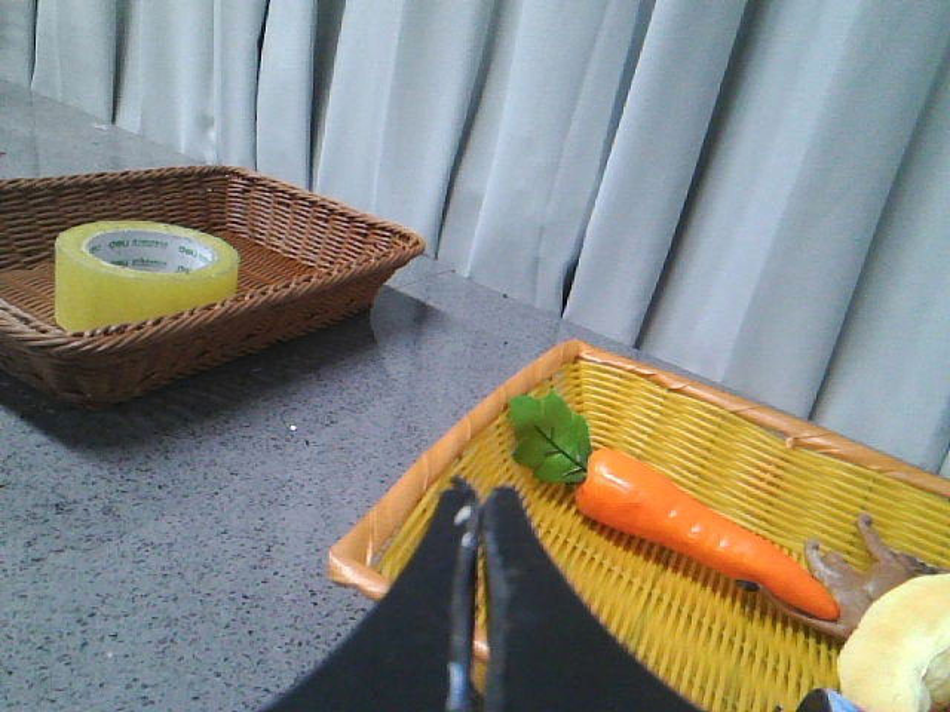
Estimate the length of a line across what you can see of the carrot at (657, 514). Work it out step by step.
Physical span ≈ 16.8 cm
Endpoints: (511, 414), (792, 606)
Span in the image = √((792 − 511)² + (606 − 414)²) = 340 px
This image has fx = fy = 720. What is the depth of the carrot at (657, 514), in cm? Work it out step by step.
Distance from the camera = focal length × physical span / span in the image = 720 × 16.8 / 340 = 35.6 cm
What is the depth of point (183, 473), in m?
0.380
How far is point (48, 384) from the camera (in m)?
0.397
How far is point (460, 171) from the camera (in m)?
0.755
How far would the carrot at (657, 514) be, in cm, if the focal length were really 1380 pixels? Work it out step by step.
Distance from the camera = focal length × physical span / span in the image = 1380 × 16.8 / 340 = 68.2 cm
